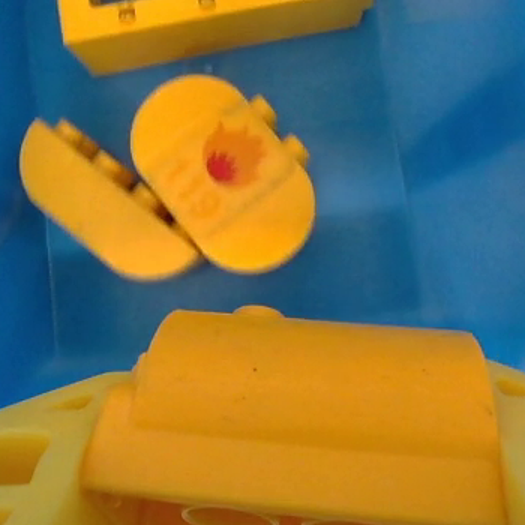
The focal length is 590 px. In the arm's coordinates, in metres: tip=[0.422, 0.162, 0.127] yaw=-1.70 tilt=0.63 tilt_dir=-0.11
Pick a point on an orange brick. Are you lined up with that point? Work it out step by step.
Orange brick: at (303, 410)
Going straight down, the gripper lands at: (289, 399)
Gap right in the image ≈ 0.001 m
Gap up in the image ≈ 0.004 m
Image right, in the arm's axes = (cos(yaw), sin(yaw)) = (cos(-1.70), sin(-1.70)) = (-0.129, -0.992)
Image up, in the arm's axes = (-sin(yaw), cos(yaw)) = (0.992, -0.129)
Move = gap right × image right + gap up × image up = 0.001 × (-0.129, -0.992) + 0.004 × (0.992, -0.129) = (0.004, -0.002) m
New position = tip + move = (0.422, 0.162) + (0.004, -0.002) = (0.426, 0.160) m
Distance to move = √(0.004² + (-0.002)²) = 0.004 m
Lined up (within 0.02 m)? 0.004 < 0.02, so yes
